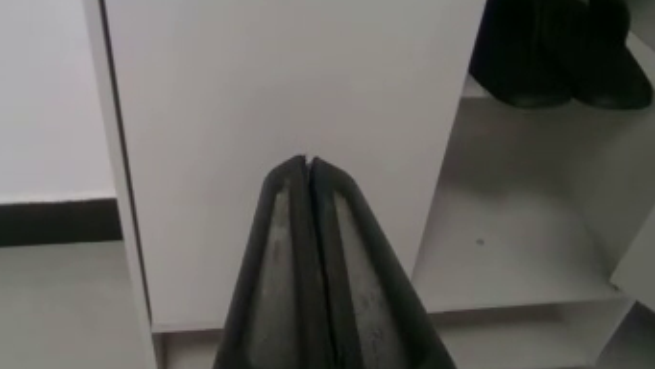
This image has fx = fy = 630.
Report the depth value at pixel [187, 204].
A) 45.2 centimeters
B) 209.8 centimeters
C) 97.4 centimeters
A)

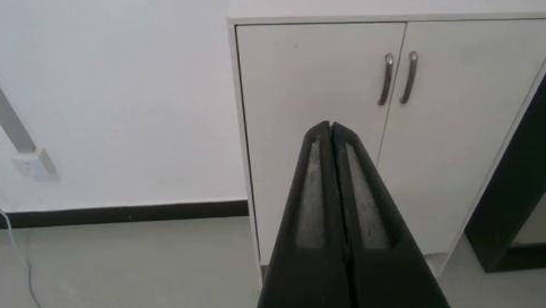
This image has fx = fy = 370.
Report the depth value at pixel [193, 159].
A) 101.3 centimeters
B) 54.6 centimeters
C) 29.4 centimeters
A)

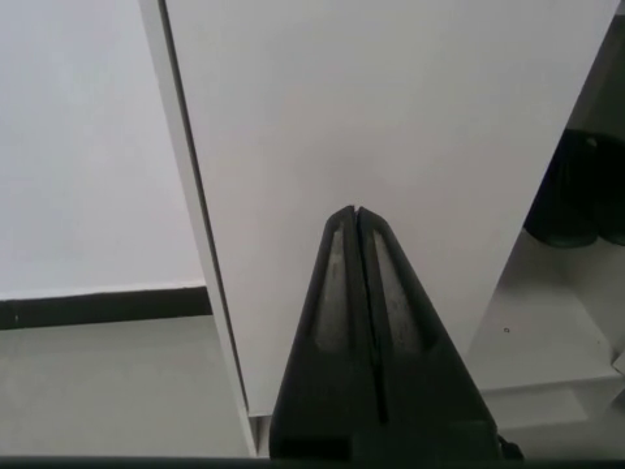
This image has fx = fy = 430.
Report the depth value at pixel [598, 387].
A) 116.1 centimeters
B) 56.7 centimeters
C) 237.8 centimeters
B)

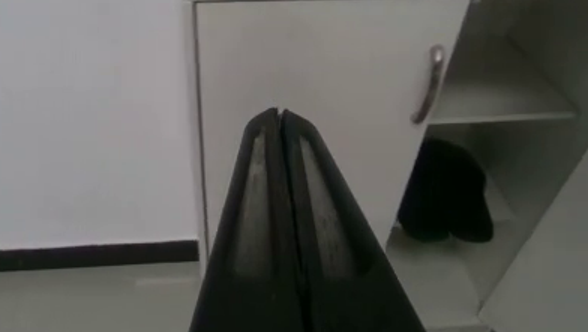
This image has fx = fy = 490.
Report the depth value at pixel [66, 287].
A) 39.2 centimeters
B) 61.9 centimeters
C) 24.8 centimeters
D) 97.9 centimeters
D)

